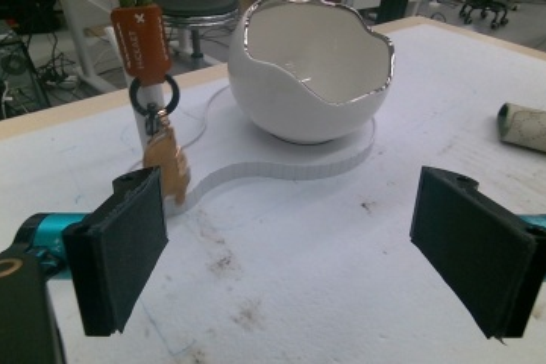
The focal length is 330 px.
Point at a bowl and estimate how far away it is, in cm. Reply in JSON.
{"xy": [311, 59], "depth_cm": 32.1}
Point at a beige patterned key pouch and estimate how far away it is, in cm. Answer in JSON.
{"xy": [543, 131], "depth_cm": 30.9}
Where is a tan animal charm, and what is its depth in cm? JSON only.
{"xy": [164, 155], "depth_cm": 20.2}
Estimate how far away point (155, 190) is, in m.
0.095
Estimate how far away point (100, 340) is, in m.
0.174
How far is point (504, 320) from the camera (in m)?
0.069
